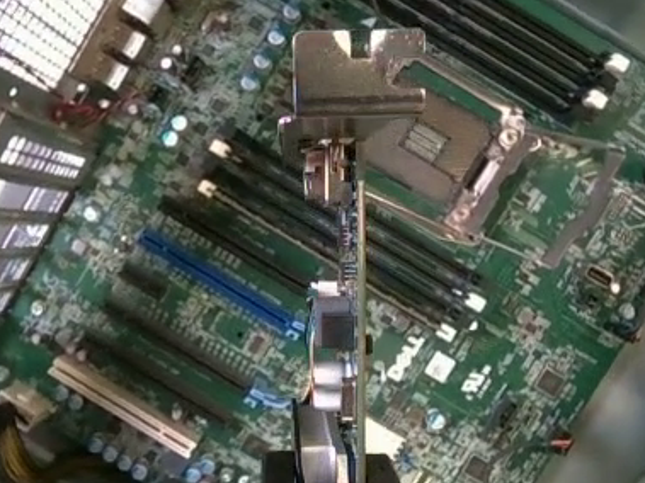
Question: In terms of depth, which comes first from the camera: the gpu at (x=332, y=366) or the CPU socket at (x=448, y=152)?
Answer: The gpu sits closer.

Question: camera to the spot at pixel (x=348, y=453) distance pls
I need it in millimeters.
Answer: 139 millimeters from the camera.

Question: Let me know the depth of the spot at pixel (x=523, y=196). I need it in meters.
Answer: Roughly 0.348 meters from the viewpoint.

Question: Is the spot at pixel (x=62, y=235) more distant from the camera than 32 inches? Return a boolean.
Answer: False

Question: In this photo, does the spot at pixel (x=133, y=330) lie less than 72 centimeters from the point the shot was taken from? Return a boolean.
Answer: True

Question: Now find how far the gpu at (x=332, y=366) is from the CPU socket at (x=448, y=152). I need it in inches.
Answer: My estimate is 8.7 inches.

